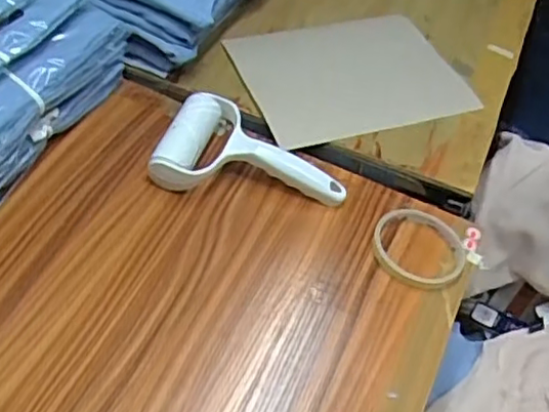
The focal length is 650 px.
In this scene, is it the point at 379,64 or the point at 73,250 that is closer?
the point at 73,250

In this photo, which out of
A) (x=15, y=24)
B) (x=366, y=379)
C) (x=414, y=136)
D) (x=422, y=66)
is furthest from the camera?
(x=422, y=66)

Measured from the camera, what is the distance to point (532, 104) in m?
1.092

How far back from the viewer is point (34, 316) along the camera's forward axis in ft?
1.815

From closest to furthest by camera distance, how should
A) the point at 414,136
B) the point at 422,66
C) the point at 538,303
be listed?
the point at 414,136
the point at 422,66
the point at 538,303

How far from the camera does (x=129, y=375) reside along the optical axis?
1.744 ft

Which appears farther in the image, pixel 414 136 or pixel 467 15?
pixel 467 15

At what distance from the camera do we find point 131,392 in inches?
20.60

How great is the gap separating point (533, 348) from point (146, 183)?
636 millimetres

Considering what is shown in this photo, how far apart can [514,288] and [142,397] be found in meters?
0.671

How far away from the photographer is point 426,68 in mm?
859

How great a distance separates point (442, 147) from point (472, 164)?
0.038 meters

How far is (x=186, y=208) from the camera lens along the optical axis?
2.124 feet

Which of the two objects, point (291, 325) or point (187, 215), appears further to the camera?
point (187, 215)

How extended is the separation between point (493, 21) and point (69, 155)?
1.971 ft

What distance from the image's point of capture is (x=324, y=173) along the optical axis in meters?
0.665

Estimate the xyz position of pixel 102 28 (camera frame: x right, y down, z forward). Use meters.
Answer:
(-0.184, -0.190, 0.693)

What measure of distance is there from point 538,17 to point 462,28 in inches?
8.04

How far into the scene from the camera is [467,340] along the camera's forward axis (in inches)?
39.17

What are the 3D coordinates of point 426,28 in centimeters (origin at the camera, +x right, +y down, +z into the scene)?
(20.0, -23.4, 87.5)

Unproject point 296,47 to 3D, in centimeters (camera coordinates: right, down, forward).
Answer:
(2.8, -20.5, 84.9)

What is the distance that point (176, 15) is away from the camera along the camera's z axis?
68.8cm

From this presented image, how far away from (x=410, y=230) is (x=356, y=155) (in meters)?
0.101
